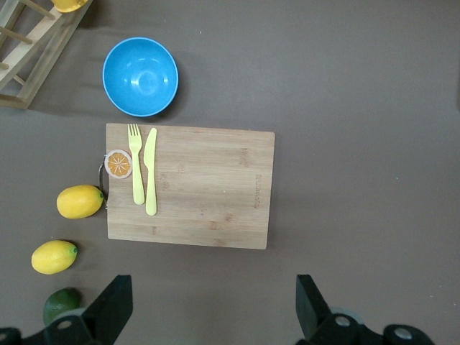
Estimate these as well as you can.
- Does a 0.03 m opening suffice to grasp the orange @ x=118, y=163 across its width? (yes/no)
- no
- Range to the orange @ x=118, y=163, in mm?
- 546 mm
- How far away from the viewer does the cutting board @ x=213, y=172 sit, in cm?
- 54.6 cm
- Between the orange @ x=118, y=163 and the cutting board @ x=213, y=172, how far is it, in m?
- 0.186 m
